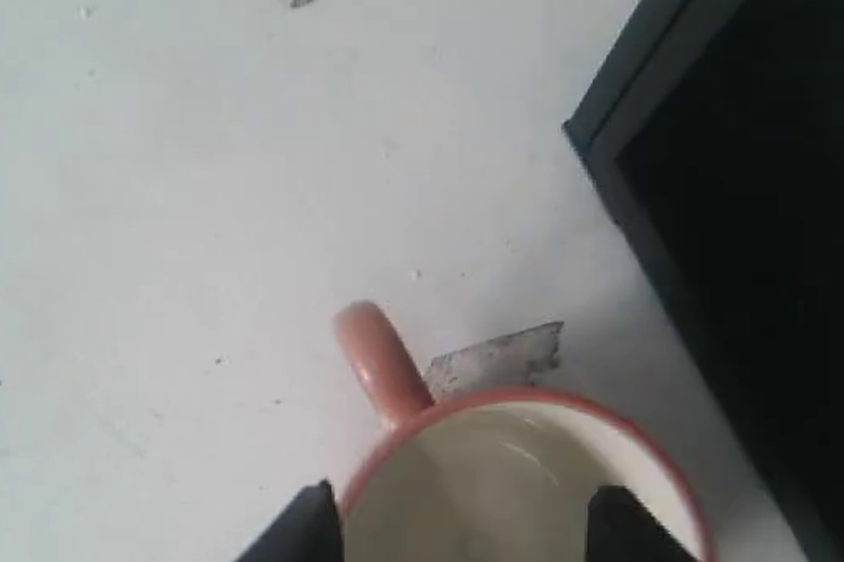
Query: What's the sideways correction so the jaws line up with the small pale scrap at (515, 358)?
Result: 18 millimeters to the right.
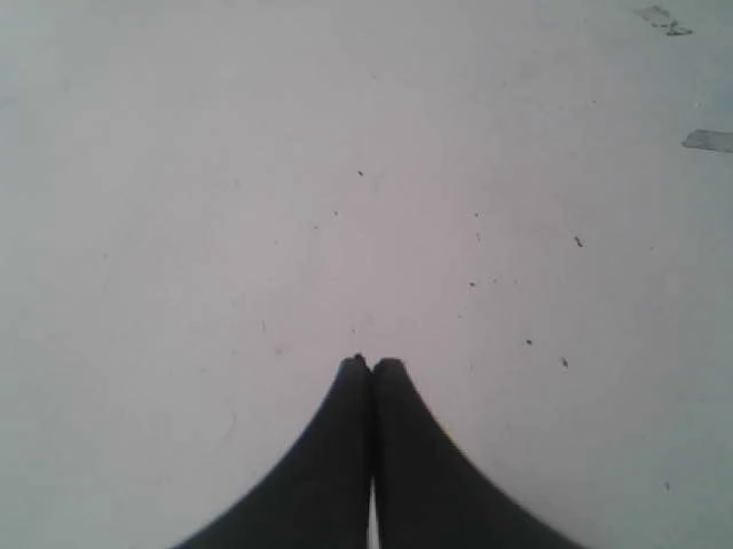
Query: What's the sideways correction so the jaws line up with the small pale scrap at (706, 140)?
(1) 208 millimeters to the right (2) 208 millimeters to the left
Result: (1)
